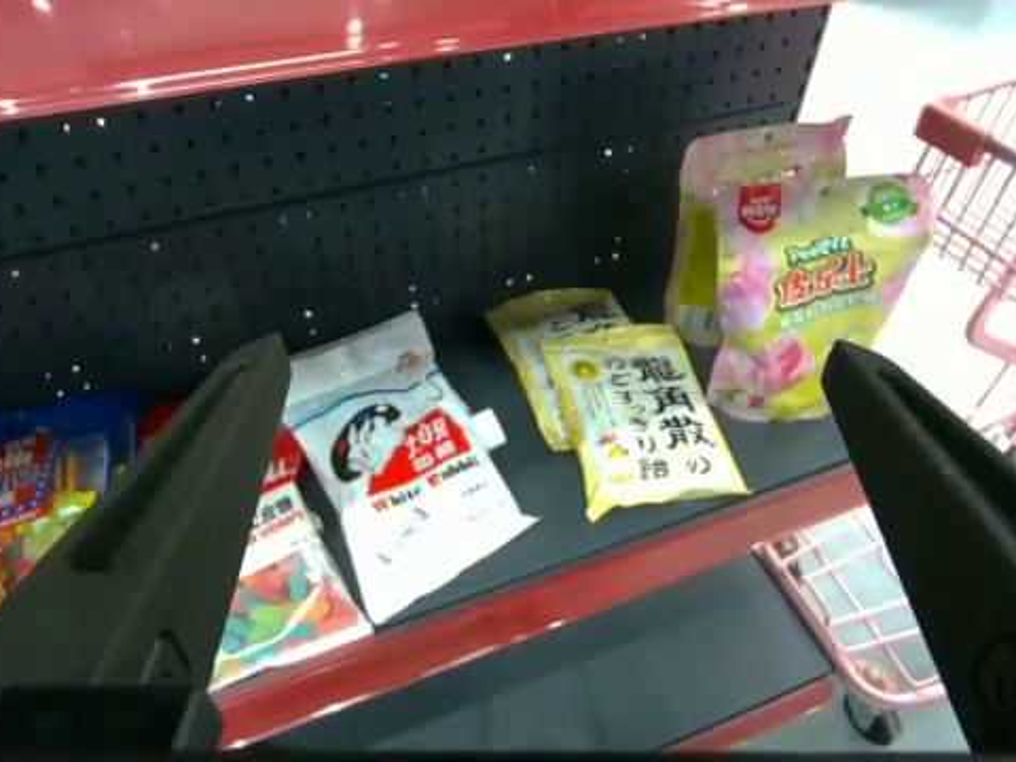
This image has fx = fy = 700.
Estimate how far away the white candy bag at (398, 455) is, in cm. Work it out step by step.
Physical size ≈ 12.2 cm
Opposite edges: (329, 495), (469, 415)
Apparent size = √((469 - 329)² + (495 - 415)²) = 161 px
Distance from the camera = focal length × physical size / apparent size = 700 × 12.2 / 161 = 53.0 cm
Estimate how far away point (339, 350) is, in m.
0.570
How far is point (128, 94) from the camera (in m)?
0.184
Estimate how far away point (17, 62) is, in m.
0.176
